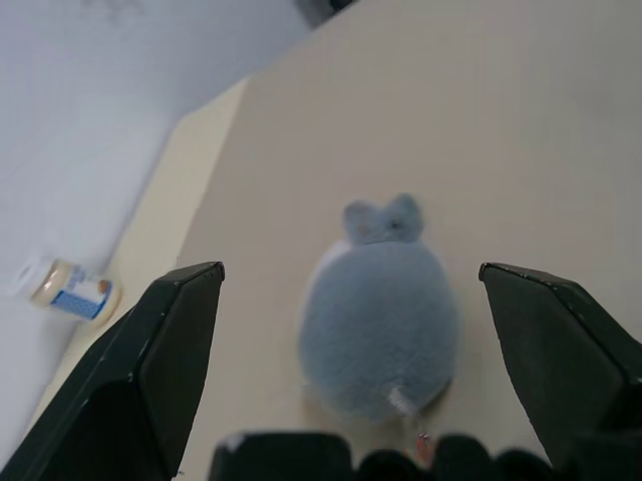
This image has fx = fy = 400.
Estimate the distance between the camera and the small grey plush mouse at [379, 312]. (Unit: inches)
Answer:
About 6.1 in.
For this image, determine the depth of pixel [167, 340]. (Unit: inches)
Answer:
2.6 in from the camera.
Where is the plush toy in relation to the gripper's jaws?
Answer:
Between the two jaws
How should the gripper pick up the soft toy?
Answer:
Close the jaws gently around its round body so it isn't squashed too hard.
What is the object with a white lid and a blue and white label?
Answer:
It is a small jar or bottle.
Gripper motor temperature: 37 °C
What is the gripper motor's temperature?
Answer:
37 °C
